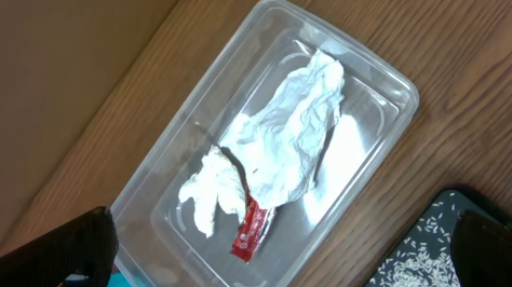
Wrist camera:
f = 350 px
Looking down the gripper's axis, the fingertips are behind the red wrapper by 9 inches.
In this image, the red wrapper sits on the gripper's left.
